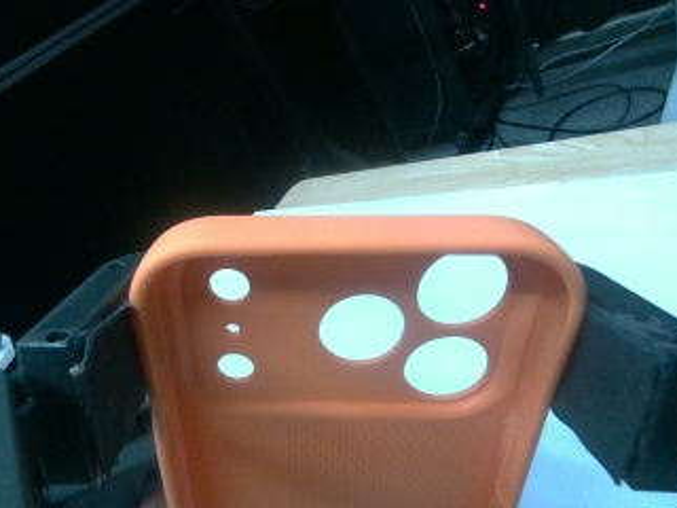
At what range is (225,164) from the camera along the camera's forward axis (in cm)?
141.1

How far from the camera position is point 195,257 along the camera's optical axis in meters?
0.073

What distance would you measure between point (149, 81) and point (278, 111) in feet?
1.465

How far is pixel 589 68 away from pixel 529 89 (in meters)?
0.200

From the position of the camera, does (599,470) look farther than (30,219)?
No

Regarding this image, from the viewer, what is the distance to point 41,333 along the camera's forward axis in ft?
0.208

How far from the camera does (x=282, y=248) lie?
73mm

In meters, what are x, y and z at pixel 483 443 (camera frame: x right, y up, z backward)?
(0.030, -0.039, -0.098)

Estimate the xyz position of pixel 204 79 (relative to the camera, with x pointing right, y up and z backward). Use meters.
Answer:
(-0.399, 0.518, -1.327)

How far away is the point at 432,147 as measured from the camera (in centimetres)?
173.0

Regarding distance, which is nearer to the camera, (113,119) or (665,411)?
(665,411)

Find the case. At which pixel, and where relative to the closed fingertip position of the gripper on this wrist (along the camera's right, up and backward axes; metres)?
(354, 424), offset (0.006, -0.028, 0.019)

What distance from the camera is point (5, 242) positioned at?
3.061 feet

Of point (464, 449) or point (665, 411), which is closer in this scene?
point (665, 411)

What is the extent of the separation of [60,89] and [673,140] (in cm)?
112.3

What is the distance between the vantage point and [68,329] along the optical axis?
6.4 cm

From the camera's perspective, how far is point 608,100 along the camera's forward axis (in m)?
1.580

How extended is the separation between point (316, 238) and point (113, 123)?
3.997 feet
